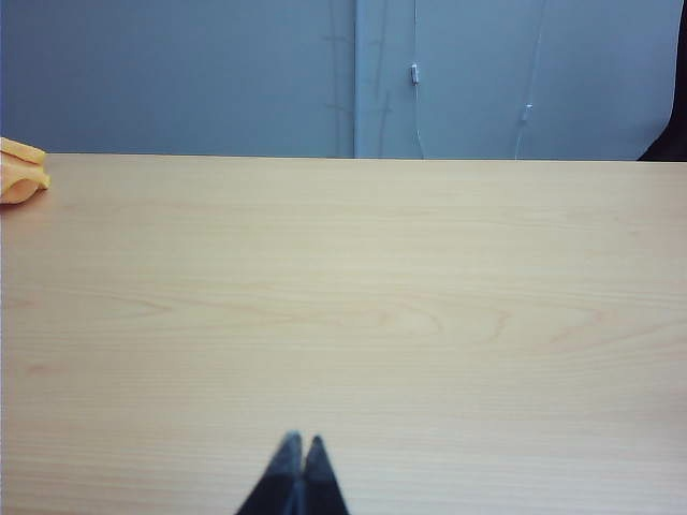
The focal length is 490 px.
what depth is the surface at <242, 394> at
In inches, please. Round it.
It's 13 in away.
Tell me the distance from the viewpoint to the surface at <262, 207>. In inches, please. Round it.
The depth is 23 in.
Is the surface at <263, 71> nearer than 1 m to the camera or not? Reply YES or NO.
NO
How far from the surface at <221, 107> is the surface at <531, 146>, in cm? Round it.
Close to 133 cm.
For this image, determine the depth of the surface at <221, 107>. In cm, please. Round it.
Looks like 204 cm.
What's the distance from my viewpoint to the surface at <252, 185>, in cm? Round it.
Somewhere near 65 cm.
